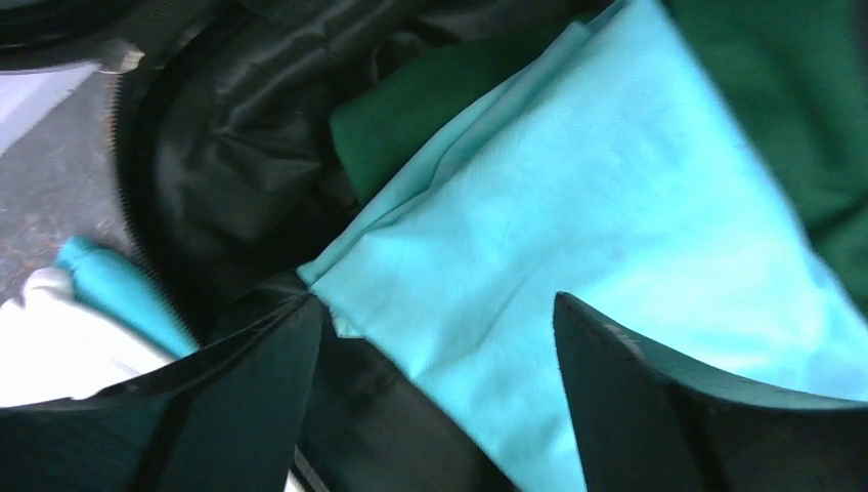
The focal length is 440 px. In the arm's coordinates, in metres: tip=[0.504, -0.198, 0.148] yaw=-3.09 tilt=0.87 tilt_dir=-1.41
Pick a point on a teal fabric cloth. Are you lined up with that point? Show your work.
Teal fabric cloth: at (113, 287)
Where the gripper would land if it went straight down: (451, 286)
Gap right in the picture: about -0.229 m
Gap up in the picture: about -0.007 m
Picture right, in the arm's axes = (cos(yaw), sin(yaw)) = (cos(-3.09), sin(-3.09)) = (-0.999, -0.052)
Picture up, in the arm's axes = (-sin(yaw), cos(yaw)) = (0.052, -0.999)
Move = gap right * picture right + gap up * picture up = -0.229 * (-0.999, -0.052) + (-0.007) * (0.052, -0.999) = (0.228, 0.019) m
Goal = tip + move = (0.504, -0.198) + (0.228, 0.019) = (0.732, -0.179) m
Distance to move = sqrt(0.228^2 + 0.019^2) = 0.229 m
Lined up (within 0.02 m)? 0.229 >= 0.02, so no
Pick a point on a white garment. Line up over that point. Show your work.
White garment: at (71, 353)
Where the gripper would land if it went straight down: (451, 286)
Gap right in the picture: about -0.249 m
Gap up in the picture: about -0.048 m
Picture right, in the arm's axes = (cos(yaw), sin(yaw)) = (cos(-3.09), sin(-3.09)) = (-0.999, -0.052)
Picture up, in the arm's axes = (-sin(yaw), cos(yaw)) = (0.052, -0.999)
Move = gap right * picture right + gap up * picture up = -0.249 * (-0.999, -0.052) + (-0.048) * (0.052, -0.999) = (0.246, 0.061) m
Goal = tip + move = (0.504, -0.198) + (0.246, 0.061) = (0.750, -0.137) m
Distance to move = sqrt(0.246^2 + 0.061^2) = 0.253 m
Lined up already (within 0.02 m)? 0.253 >= 0.02, so no
